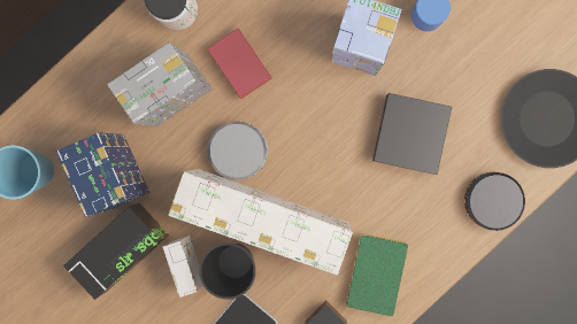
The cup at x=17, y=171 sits 1.41 m from the camera.
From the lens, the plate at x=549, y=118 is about 1.39 m away.
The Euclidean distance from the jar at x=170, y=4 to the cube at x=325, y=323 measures 0.50 m.
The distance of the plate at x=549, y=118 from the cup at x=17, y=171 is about 0.78 m.
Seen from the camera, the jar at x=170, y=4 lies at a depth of 1.30 m.
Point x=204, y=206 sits 1.26 m from the camera.
